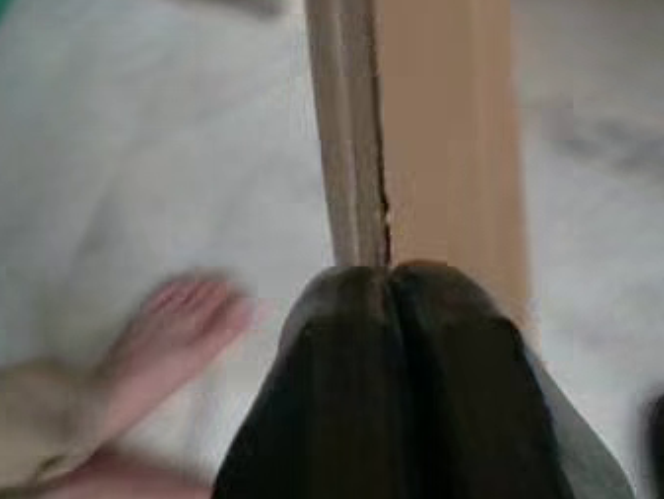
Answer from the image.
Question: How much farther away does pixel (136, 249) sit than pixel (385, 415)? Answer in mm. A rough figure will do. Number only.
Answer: 767

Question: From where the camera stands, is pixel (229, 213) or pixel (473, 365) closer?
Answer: pixel (473, 365)

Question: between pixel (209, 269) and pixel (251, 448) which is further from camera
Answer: pixel (209, 269)

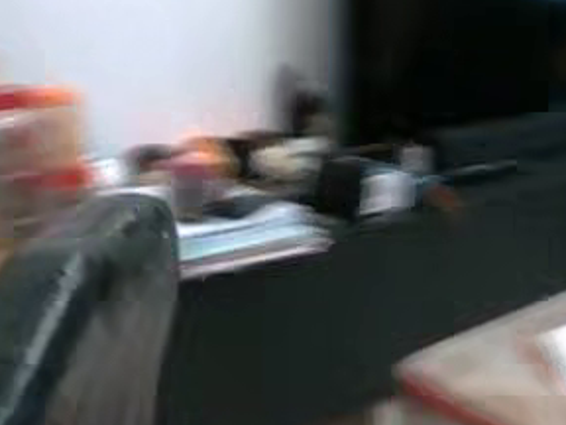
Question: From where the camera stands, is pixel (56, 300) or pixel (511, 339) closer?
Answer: pixel (56, 300)

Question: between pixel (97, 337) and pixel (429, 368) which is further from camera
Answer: pixel (429, 368)

